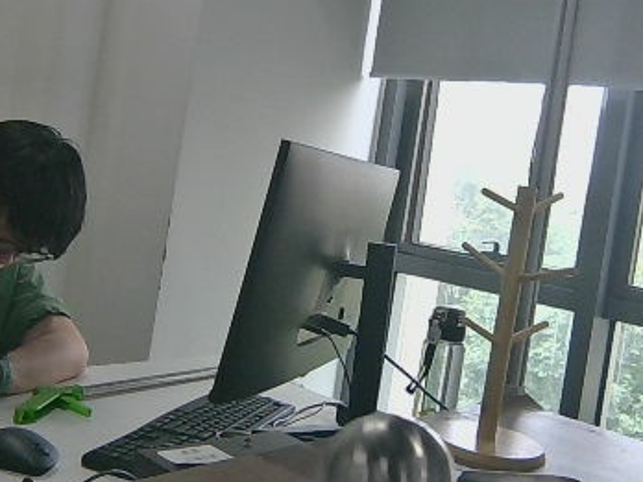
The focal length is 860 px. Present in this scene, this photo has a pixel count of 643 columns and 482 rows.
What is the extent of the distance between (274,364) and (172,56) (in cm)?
157.6

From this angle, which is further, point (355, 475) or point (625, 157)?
point (625, 157)

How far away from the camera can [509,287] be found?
111.3 cm

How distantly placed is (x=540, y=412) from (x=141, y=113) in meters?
1.622

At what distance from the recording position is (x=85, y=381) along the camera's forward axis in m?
1.508

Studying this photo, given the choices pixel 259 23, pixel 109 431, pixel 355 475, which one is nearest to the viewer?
pixel 355 475

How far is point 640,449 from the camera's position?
4.015 feet

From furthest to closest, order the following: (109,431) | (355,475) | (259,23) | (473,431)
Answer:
(259,23) → (109,431) → (473,431) → (355,475)

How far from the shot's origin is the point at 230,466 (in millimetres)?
913

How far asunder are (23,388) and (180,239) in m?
1.143

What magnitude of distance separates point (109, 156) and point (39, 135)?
1.230 meters

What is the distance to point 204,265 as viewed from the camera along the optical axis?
2.608m

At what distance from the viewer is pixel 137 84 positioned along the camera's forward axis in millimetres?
2575

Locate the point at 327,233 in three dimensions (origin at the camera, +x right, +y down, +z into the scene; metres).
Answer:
(0.009, -0.010, 1.186)

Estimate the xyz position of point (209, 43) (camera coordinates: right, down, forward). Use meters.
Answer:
(-0.326, -0.577, 2.489)

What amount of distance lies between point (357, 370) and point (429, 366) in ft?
0.631

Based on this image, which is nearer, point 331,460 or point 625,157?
point 331,460

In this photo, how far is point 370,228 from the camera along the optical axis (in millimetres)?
1364

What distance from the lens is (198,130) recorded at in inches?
98.73

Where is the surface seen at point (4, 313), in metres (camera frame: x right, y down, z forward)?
(-0.556, 0.126, 1.525)

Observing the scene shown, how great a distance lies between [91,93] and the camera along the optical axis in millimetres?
2671

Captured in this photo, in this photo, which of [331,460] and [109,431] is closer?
[331,460]

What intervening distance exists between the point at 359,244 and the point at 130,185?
1.404 m
